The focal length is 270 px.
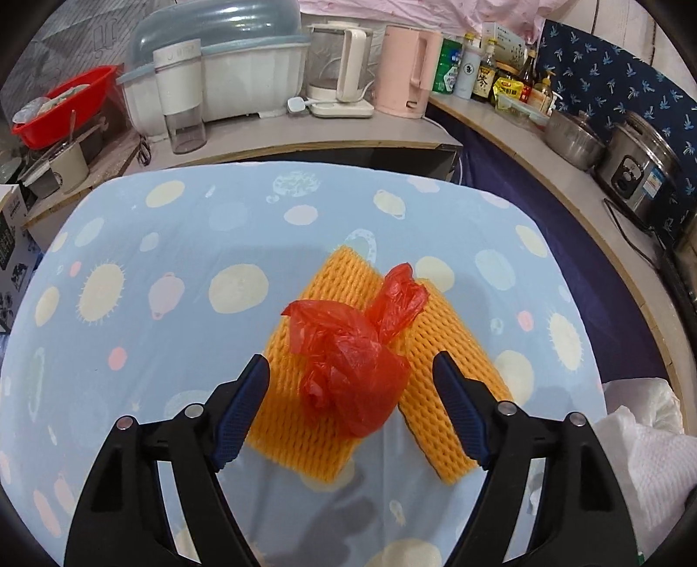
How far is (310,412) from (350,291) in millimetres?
73

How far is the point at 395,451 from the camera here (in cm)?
13.5

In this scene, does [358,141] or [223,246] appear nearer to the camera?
[223,246]

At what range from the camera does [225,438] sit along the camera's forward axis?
6.3cm

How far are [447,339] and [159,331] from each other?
200 mm

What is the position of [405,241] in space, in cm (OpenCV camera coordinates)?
(4.9, -3.6, 23.0)

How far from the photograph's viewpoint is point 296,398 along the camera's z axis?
125 mm

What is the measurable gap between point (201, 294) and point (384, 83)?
0.609 meters

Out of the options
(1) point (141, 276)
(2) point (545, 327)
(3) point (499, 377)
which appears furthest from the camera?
(2) point (545, 327)

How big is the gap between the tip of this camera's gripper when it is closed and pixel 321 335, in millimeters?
23

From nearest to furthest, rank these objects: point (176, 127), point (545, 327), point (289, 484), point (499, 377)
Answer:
point (289, 484)
point (499, 377)
point (545, 327)
point (176, 127)

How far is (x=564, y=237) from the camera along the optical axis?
0.401m

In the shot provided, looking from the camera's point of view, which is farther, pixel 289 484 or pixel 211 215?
pixel 211 215

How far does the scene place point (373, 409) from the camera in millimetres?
111

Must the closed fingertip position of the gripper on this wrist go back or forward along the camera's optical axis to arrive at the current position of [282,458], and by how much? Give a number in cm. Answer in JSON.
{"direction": "back", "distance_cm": 1.9}

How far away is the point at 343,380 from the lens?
108 mm

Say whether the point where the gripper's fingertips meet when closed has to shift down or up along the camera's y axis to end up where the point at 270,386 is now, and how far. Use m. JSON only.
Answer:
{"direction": "down", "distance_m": 0.019}

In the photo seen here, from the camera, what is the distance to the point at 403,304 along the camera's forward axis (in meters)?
0.136

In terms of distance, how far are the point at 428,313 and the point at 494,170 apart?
21.19 inches

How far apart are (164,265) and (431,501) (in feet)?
0.869

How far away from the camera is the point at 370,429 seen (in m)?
0.113

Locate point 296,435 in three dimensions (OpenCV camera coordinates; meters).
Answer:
(-0.027, 0.077, 0.117)

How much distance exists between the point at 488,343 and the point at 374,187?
19.0 centimetres

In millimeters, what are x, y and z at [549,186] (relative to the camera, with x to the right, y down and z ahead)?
(349, -168, 349)

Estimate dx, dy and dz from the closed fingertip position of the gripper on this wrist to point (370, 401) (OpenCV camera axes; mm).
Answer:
(9, 18, -20)

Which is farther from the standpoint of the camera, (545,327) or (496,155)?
(496,155)

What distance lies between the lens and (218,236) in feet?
0.702
